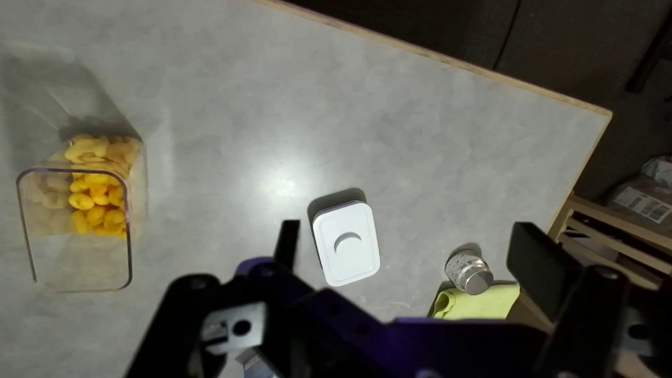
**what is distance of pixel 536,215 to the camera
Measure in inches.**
31.7 inches

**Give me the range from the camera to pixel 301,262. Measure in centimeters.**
70.7 centimeters

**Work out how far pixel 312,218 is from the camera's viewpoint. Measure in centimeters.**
67.3 centimeters

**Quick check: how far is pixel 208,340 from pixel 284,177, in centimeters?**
53.2 centimeters

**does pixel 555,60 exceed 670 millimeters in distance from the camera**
yes

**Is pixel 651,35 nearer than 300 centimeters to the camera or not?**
yes

